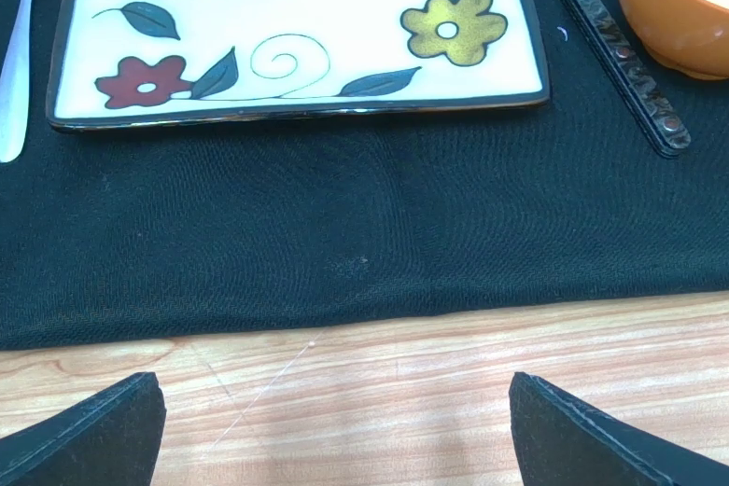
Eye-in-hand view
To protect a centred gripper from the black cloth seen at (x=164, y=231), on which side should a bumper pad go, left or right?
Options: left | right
left

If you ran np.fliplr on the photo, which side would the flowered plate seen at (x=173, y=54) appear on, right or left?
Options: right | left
right

